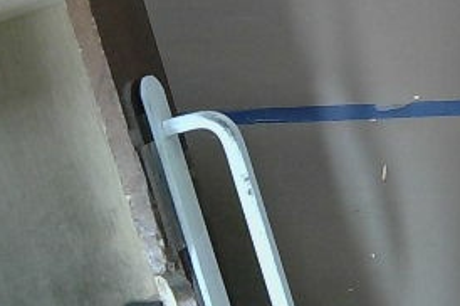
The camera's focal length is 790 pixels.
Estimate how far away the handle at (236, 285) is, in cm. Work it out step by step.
Real span ≈ 3.5 cm
Endpoints: (204, 296), (282, 272)
Apparent span = √((282 − 204)² + (296 − 272)²) = 82 px
Depth = focal length × real span ÷ apparent span = 790 × 3.5 ÷ 82 = 33.7 cm
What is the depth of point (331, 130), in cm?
48.8
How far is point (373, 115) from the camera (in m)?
0.484
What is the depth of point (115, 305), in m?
0.383
